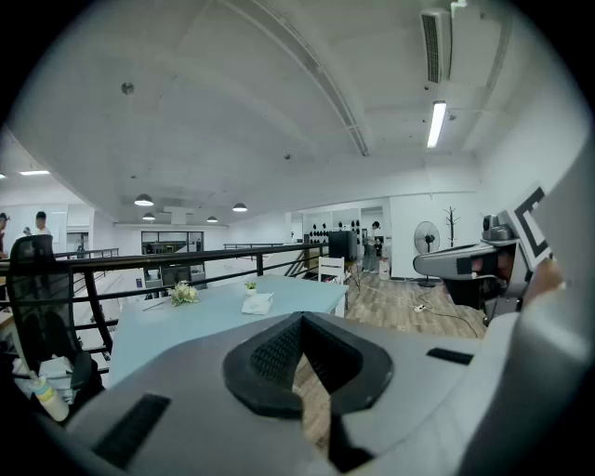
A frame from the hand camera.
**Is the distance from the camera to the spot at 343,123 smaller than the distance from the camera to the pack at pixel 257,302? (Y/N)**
N.

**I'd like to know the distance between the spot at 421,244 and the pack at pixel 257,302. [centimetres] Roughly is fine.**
Straight line: 378 centimetres.

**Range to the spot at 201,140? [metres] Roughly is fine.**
It's about 2.48 metres away.

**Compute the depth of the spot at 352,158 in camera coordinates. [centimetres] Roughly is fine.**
Looks like 353 centimetres.

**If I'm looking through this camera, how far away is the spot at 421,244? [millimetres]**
Roughly 2759 millimetres from the viewpoint.

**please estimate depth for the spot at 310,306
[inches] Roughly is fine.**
Estimated at 26 inches.

